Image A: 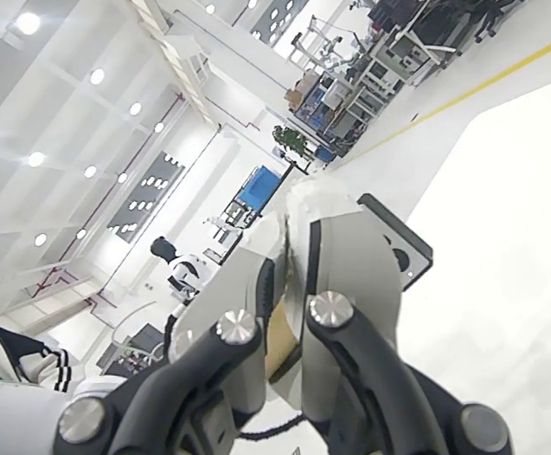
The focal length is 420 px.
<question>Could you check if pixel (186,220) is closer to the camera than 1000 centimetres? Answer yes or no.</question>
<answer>Yes</answer>
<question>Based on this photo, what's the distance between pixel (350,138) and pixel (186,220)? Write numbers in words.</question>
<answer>Three hundred one centimetres</answer>
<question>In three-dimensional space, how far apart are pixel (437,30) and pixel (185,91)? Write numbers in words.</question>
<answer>Three hundred eighty-five centimetres</answer>
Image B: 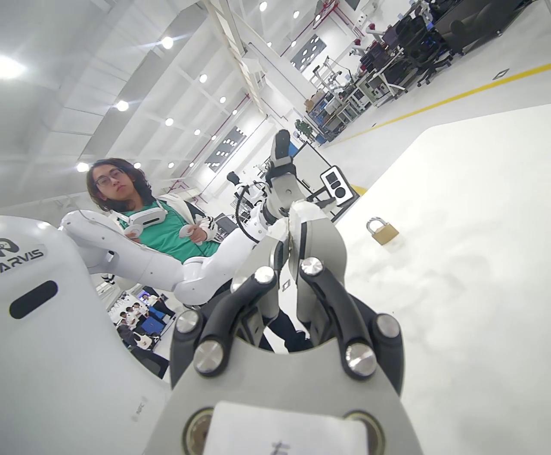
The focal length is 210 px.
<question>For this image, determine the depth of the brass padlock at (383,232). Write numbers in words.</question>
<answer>Forty-three centimetres</answer>
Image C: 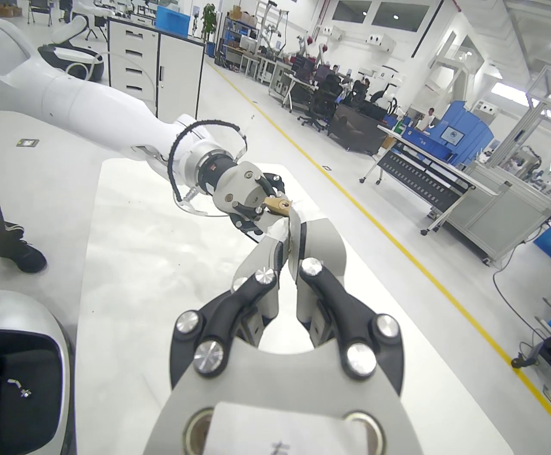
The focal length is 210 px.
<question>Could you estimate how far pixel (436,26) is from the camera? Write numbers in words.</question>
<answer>Four hundred three centimetres</answer>
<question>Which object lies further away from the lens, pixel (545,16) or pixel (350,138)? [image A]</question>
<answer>Pixel (350,138)</answer>
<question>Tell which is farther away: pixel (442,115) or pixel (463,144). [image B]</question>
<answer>Pixel (442,115)</answer>
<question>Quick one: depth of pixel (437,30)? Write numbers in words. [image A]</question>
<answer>Five hundred seventeen centimetres</answer>
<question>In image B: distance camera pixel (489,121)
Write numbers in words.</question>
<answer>Forty centimetres</answer>
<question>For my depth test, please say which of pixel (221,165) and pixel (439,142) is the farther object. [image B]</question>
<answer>Pixel (221,165)</answer>
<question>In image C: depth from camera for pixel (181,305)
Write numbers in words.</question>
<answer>Thirty-five centimetres</answer>
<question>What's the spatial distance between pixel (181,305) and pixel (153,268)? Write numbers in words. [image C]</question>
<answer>Nine centimetres</answer>
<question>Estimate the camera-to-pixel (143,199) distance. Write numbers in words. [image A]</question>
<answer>Six hundred seventy centimetres</answer>
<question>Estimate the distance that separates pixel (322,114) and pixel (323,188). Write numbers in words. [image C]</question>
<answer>Three hundred twenty-five centimetres</answer>
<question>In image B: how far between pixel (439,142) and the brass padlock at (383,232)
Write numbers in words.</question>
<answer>Thirty-one centimetres</answer>
